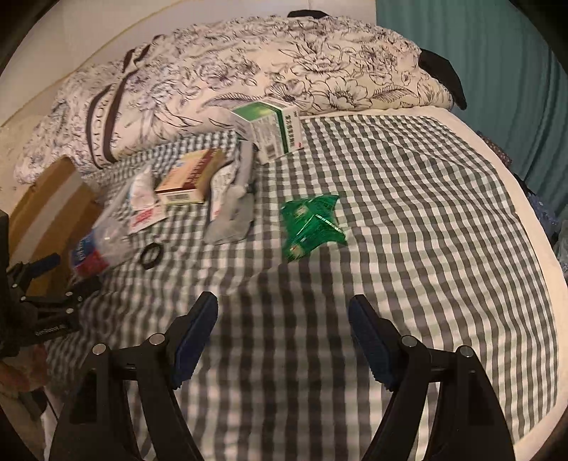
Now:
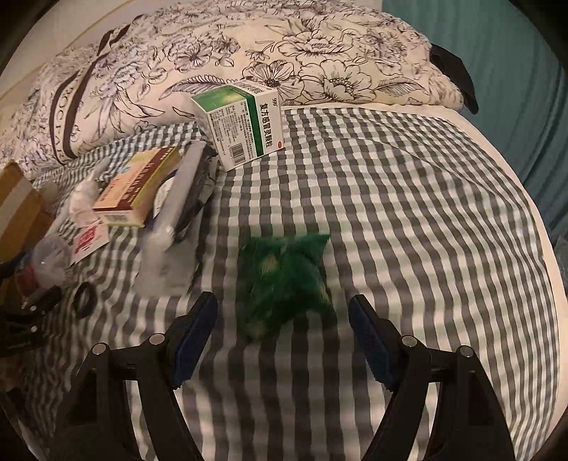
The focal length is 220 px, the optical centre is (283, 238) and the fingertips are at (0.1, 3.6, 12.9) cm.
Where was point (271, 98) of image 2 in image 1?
[292, 111]
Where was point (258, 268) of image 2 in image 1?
[294, 213]
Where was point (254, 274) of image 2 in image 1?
[291, 217]
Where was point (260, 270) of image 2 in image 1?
[296, 214]
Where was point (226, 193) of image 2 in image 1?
[265, 177]
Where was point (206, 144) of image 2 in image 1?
[253, 143]
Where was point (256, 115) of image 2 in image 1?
[282, 123]
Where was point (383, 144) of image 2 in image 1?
[375, 140]
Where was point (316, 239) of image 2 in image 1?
[330, 197]
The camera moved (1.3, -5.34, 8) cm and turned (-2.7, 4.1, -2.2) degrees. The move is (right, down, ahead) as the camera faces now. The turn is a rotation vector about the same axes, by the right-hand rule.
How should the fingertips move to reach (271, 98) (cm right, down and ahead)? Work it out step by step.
Match in image 1: (292, 111)
Lens distortion: too large to triangulate
Estimated depth ≈ 18.5 cm
Right of the camera ≈ -1.2 cm
Down from the camera ≈ -13.8 cm
From the fingertips = (right, down, depth) - fingertips = (-1.2, -13.8, 18.5) - (0.1, 3.6, 12.9) = (-1.3, -17.4, 5.6) cm
Is that point where the fingertips would close? no
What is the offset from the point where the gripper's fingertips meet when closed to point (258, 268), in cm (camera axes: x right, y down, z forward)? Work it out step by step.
Match in image 1: (294, 213)
Lens distortion: small
With the camera's turn undone = (294, 213) rotated by (2.7, -4.1, 2.2) degrees = (279, 203)
Parallax in y = 203 - 268 = -65 px
Pixels from centre = 203 - 238 = -35 px
Depth = (focal length * move down - pixels from centre * move ahead) / parallax = (220 * (-5.34) - (-35) * 8) / (-65) = (-1174.8 - (-280)) / (-65) = -894.8 / (-65) = 13.8 cm
Right of the camera = (x - centre x) * depth / focal length = (258 - 283) * 13.8 / 220 = -1.6 cm
Down from the camera = (y - centre y) * depth / focal length = (268 - 238) * 13.8 / 220 = 1.9 cm
From the fingertips = (right, down, depth) - fingertips = (-1.6, 1.9, 13.8) - (0.1, 3.6, 12.9) = (-1.7, -1.7, 0.9) cm
Is that point where the fingertips would close? maybe
